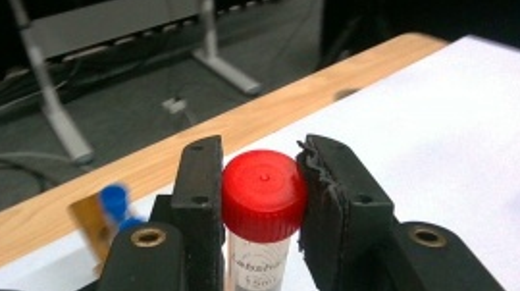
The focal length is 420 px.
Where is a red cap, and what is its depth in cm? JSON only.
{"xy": [264, 184], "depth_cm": 8.9}
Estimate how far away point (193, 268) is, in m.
0.077
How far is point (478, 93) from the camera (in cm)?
52.7
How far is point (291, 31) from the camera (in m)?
2.239
